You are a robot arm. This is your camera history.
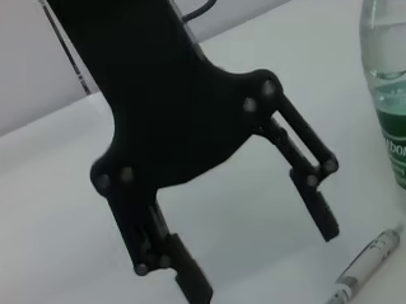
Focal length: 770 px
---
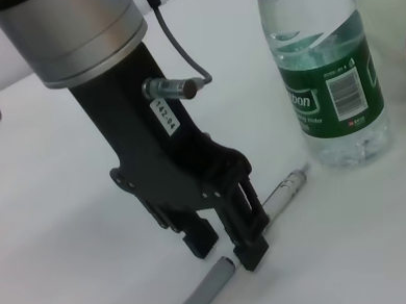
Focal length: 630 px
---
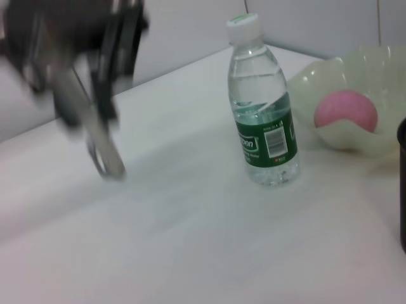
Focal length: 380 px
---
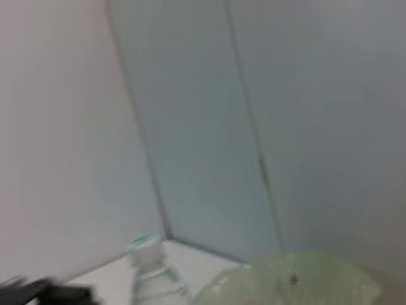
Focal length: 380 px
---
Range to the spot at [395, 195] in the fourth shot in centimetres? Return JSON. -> {"answer_cm": 40}
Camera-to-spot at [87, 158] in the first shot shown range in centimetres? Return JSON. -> {"answer_cm": 73}
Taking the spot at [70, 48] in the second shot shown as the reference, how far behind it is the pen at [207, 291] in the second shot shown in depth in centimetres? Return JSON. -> {"answer_cm": 9}
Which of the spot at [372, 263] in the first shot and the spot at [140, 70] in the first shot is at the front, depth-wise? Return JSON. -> {"answer": "spot at [140, 70] in the first shot"}
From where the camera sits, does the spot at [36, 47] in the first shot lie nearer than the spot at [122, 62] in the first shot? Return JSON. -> {"answer": false}
